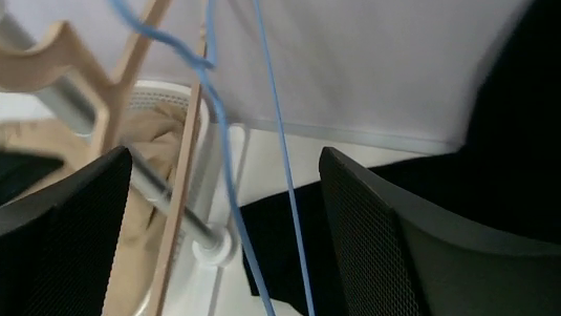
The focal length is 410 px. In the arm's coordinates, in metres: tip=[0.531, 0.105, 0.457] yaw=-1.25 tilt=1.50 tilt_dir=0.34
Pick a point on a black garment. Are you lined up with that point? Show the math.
Black garment: pixel (475, 182)
Where the gripper would land if lowered vertically: (328, 313)
Gap right in the picture ~ 0.192 m
Gap up in the picture ~ 0.126 m
Picture right, in the arm's axes = (cos(yaw), sin(yaw)) = (cos(-1.25), sin(-1.25)) = (0.315, -0.949)
Picture up, in the arm's axes = (-sin(yaw), cos(yaw)) = (0.949, 0.315)
Move = gap right * picture right + gap up * picture up = 0.192 * (0.315, -0.949) + 0.126 * (0.949, 0.315) = (0.180, -0.143) m
New position = tip + move = (0.531, 0.105) + (0.180, -0.143) = (0.711, -0.038) m
Distance to move = sqrt(0.180**2 + (-0.143)**2) = 0.230 m
Lined up (within 0.02 m)? 0.230 >= 0.02, so no
